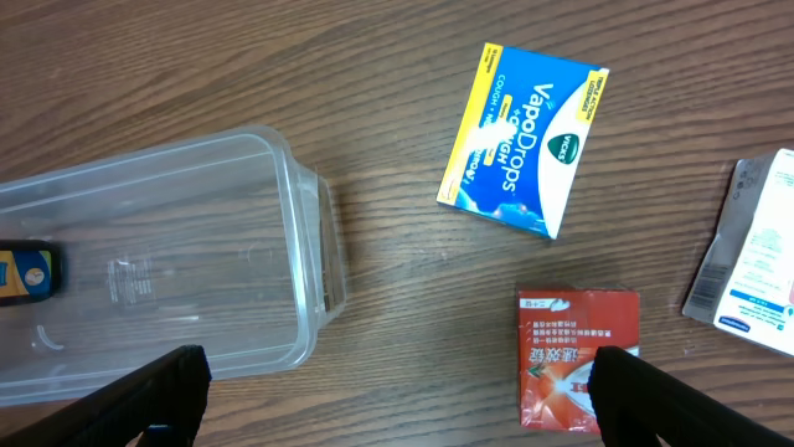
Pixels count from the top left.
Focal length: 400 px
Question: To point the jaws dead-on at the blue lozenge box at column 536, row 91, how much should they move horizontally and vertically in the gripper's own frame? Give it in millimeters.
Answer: Right 91 mm, then up 40 mm.

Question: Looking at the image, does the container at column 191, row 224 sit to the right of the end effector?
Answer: No.

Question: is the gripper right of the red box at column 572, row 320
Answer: No.

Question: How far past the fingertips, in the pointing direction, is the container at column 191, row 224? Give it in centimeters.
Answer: Roughly 23.1 cm.

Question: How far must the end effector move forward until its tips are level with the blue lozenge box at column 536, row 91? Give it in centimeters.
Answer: Roughly 20.0 cm.

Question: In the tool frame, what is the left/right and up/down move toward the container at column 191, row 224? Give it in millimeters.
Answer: Left 170 mm, then down 70 mm.

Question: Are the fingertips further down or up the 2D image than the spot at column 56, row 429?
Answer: Up.

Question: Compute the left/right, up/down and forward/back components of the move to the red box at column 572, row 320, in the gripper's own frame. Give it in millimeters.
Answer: Right 110 mm, then down 88 mm, then forward 130 mm.

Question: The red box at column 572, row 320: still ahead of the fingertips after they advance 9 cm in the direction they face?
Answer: Yes.

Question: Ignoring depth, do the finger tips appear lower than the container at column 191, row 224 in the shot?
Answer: Yes.

